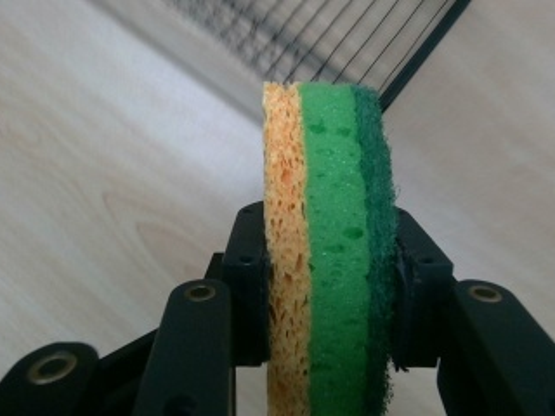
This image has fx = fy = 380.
<question>Check: the spot at x=311, y=240 nearer than 47 millimeters to camera? Yes or no?</question>
<answer>No</answer>
<question>How much distance separates the camera from the spot at x=77, y=92? I need it in mm. Roughly is fine.</question>
<answer>Approximately 246 millimeters</answer>
<question>Distance, the spot at x=77, y=92 to the spot at x=203, y=300? I need it in mm. Roughly is fine.</question>
<answer>Approximately 229 millimeters</answer>
<question>Given the spot at x=203, y=300 and the spot at x=82, y=231, return the one closer to the camera.</question>
<answer>The spot at x=203, y=300</answer>
